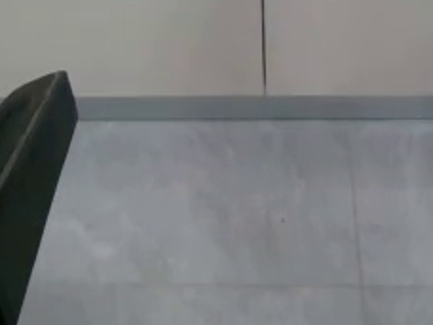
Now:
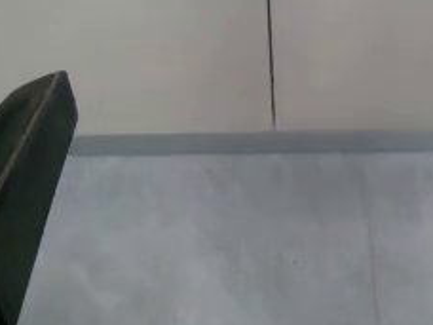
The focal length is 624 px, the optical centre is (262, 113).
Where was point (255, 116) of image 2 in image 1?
[246, 83]
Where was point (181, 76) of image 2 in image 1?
[178, 38]
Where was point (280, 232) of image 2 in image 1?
[269, 193]
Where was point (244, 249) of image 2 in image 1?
[234, 208]
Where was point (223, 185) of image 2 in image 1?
[215, 149]
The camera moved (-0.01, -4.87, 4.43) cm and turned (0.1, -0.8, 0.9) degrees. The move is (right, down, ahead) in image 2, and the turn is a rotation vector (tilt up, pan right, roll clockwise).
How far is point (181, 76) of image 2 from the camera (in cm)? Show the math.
Same point in image 1: (178, 38)
Lens distortion: small
With the camera's turn undone = (178, 38) rotated by (-0.1, 0.8, -0.9) degrees = (186, 40)
Shift in y = 40 - 76 = -36 px
Pixels from centre = 40 - 113 = -73 px
Depth = (focal length * move down - pixels from centre * move ahead) / shift = (624 * (-4.87) - (-73) * 4.43) / (-36) = (-3038.88 - (-323.39)) / (-36) = -2715.49 / (-36) = 75.4 cm
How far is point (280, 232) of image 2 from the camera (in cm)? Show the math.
Same point in image 1: (269, 193)
Lens distortion: small
With the camera's turn undone = (269, 193) rotated by (-0.1, 0.8, -0.9) degrees = (279, 194)
Shift in y = 194 - 232 = -38 px
Pixels from centre = 194 - 113 = 81 px
Depth = (focal length * move down - pixels from centre * move ahead) / shift = (624 * (-4.87) - 81 * 4.43) / (-38) = (-3038.88 - 358.83) / (-38) = -3397.71 / (-38) = 89.4 cm
